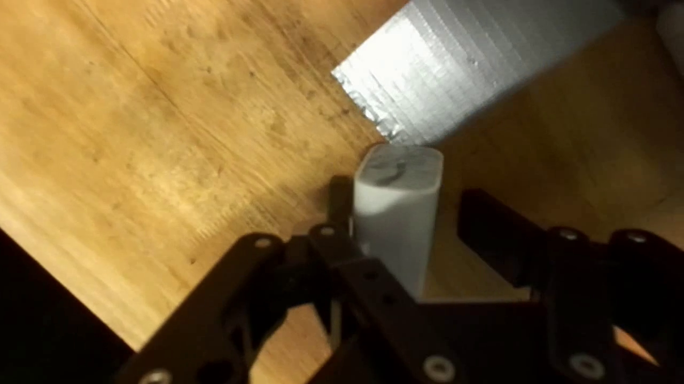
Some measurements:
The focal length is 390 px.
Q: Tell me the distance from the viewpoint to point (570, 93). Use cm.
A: 13.5 cm
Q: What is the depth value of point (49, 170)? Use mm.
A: 202 mm
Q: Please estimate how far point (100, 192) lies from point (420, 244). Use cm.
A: 16.6 cm
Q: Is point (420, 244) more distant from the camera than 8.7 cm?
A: yes
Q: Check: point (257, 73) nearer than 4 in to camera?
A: no
